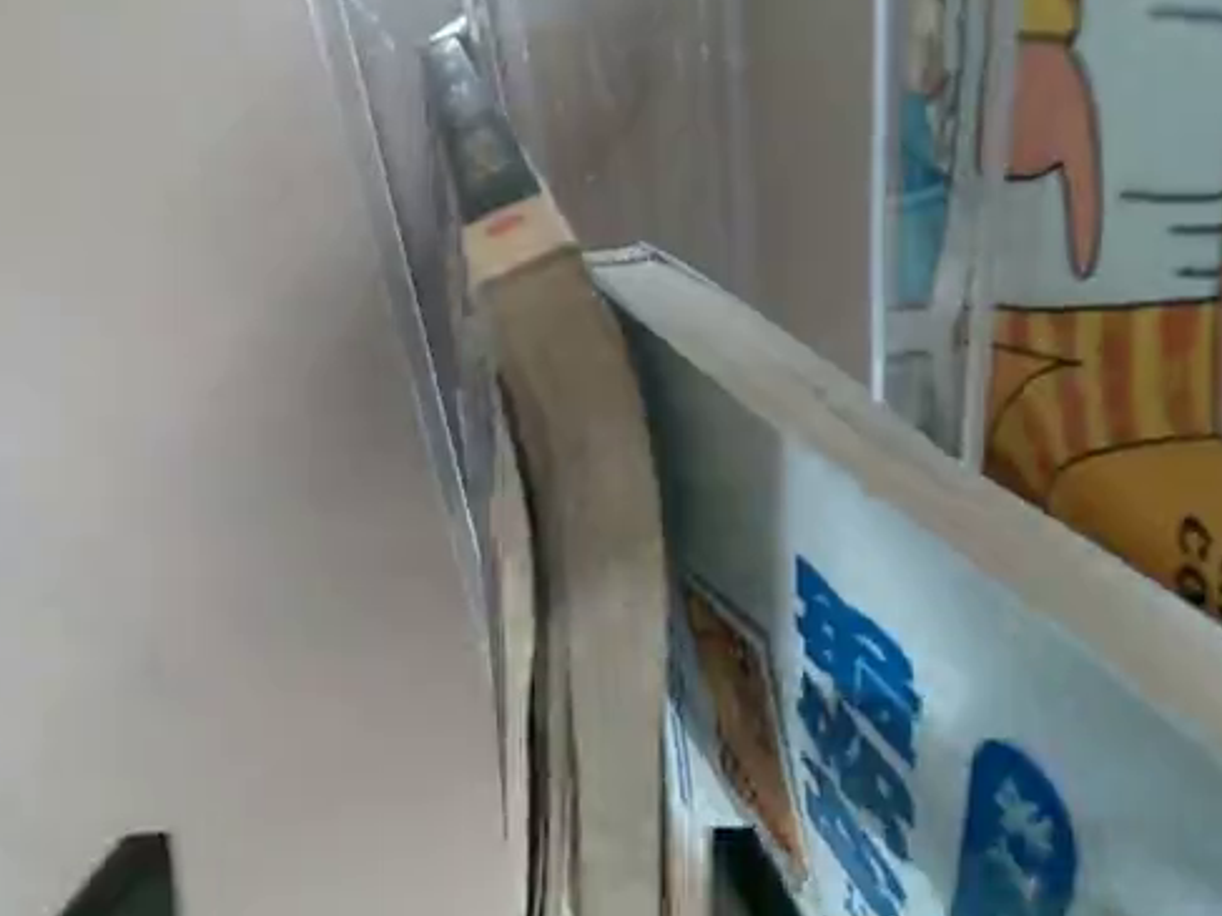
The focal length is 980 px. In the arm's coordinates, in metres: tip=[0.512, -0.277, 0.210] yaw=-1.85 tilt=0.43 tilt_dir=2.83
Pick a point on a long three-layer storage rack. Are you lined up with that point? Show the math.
Long three-layer storage rack: pixel (425, 222)
Spot straight below the gripper: (487, 350)
Offset right in the image ≈ -0.019 m
Offset up in the image ≈ 0.044 m
Image right, in the arm's axes = (cos(yaw), sin(yaw)) = (cos(-1.85), sin(-1.85)) = (-0.276, -0.961)
Image up, in the arm's axes = (-sin(yaw), cos(yaw)) = (0.961, -0.276)
Move = offset right · image right + offset up · image up = -0.019 · (-0.276, -0.961) + 0.044 · (0.961, -0.276) = (0.048, 0.006) m
Goal = tip + move = (0.512, -0.277) + (0.048, 0.006) = (0.560, -0.271) m
Length of the move = √(0.048² + 0.006²) = 0.048 m
Lined up (within 0.02 m)? 0.048 ≥ 0.02, so no
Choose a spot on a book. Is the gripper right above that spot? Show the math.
Book: pixel (578, 724)
Spot straight below the gripper: (487, 350)
Offset right in the image ≈ 0.020 m
Offset up in the image ≈ 0.017 m, after correcting for the viewing angle (in raw pixels, the point is below the landing spot)
Image right, in the arm's axes = (cos(yaw), sin(yaw)) = (cos(-1.85), sin(-1.85)) = (-0.276, -0.961)
Image up, in the arm's axes = (-sin(yaw), cos(yaw)) = (0.961, -0.276)
Move = offset right · image right + offset up · image up = 0.020 · (-0.276, -0.961) + 0.017 · (0.961, -0.276) = (0.011, -0.024) m
Goal = tip + move = (0.512, -0.277) + (0.011, -0.024) = (0.523, -0.301) m
Length of the move = √(0.011² + (-0.024)²) = 0.026 m
Lined up (within 0.02 m)? 0.026 ≥ 0.02, so no
